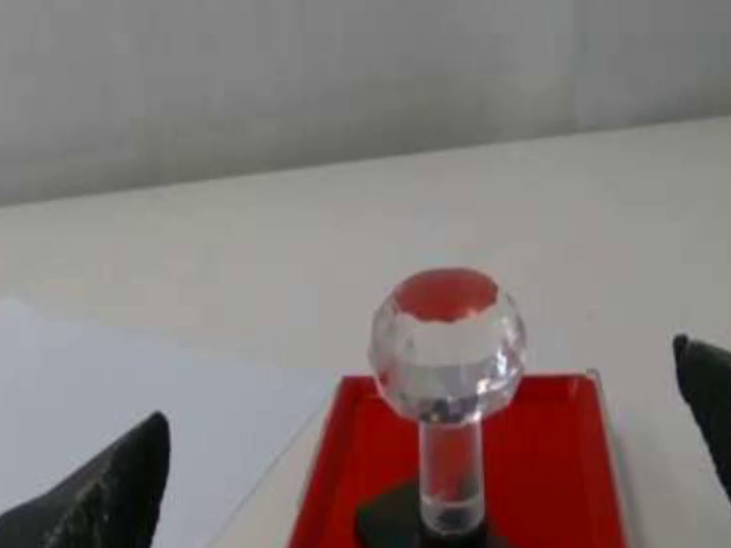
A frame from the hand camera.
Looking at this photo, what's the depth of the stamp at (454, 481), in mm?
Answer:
It's roughly 148 mm from the lens.
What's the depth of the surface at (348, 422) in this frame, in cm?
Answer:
I'd estimate 21.5 cm.
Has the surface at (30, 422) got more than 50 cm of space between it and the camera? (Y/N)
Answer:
N
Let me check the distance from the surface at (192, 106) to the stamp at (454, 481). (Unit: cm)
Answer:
40.2 cm or so.
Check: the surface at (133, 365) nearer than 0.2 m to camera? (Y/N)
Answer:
N
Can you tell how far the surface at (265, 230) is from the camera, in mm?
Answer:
That's 386 mm.
